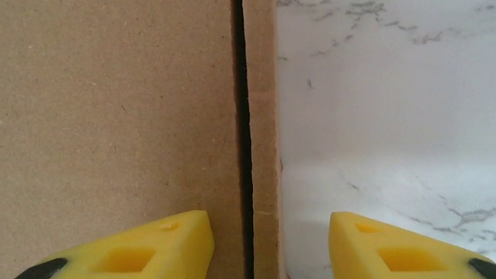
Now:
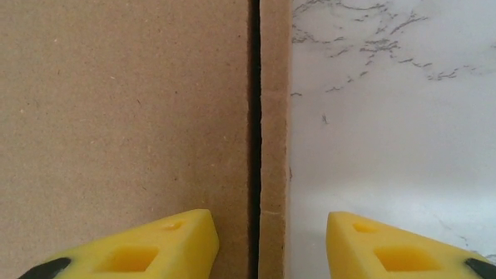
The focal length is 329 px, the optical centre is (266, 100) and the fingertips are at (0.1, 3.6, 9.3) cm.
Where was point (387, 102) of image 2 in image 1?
[372, 65]
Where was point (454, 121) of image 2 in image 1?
[438, 84]
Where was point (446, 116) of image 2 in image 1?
[430, 79]
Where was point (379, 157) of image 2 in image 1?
[365, 122]
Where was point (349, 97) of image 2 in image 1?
[335, 62]
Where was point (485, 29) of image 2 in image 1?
out of view
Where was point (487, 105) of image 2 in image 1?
[470, 68]
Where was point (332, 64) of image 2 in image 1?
[317, 28]
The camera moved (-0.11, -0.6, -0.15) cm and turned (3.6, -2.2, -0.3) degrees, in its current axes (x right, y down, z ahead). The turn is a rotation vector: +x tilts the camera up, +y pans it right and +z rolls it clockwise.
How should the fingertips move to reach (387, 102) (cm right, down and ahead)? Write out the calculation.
Match in image 1: (372, 65)
Lens distortion: small
Corrected for the turn = (372, 65) rotated by (-3.6, 2.2, 0.3) degrees = (386, 86)
Shift in y = 86 − 102 = -16 px
Pixels from centre = 86 − 100 = -14 px
Depth = (focal length × move down − pixels from centre × move ahead) ÷ shift = (329 × (-0.6) − (-14) × (-0.15)) ÷ (-16) = (-197.4 − 2.1) ÷ (-16) = -199.5 ÷ (-16) = 12.5 cm
Right of the camera = (x − centre x) × depth ÷ focal length = (387 − 266) × 12.5 ÷ 329 = 4.6 cm
Down from the camera = (y − centre y) × depth ÷ focal length = (102 − 100) × 12.5 ÷ 329 = 0.1 cm
From the fingertips = (right, down, depth) − fingertips = (4.6, 0.1, 12.5) − (0.1, 3.6, 9.3) = (4.5, -3.5, 3.2) cm
Would the fingertips close on that exact spot? no
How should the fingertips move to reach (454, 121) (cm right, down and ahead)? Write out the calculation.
Match in image 1: (438, 84)
Lens distortion: small
Corrected for the turn = (438, 84) rotated by (-3.6, 2.2, 0.3) degrees = (454, 106)
Shift in y = 106 − 121 = -15 px
Pixels from centre = 106 − 100 = 6 px
Depth = (focal length × move down − pixels from centre × move ahead) ÷ shift = (329 × (-0.6) − 6 × (-0.15)) ÷ (-15) = (-197.4 − (-0.9)) ÷ (-15) = -196.5 ÷ (-15) = 13.1 cm
Right of the camera = (x − centre x) × depth ÷ focal length = (454 − 266) × 13.1 ÷ 329 = 7.5 cm
Down from the camera = (y − centre y) × depth ÷ focal length = (121 − 100) × 13.1 ÷ 329 = 0.8 cm
From the fingertips = (right, down, depth) − fingertips = (7.5, 0.8, 13.1) − (0.1, 3.6, 9.3) = (7.4, -2.8, 3.8) cm
Would the fingertips close on that exact spot? no
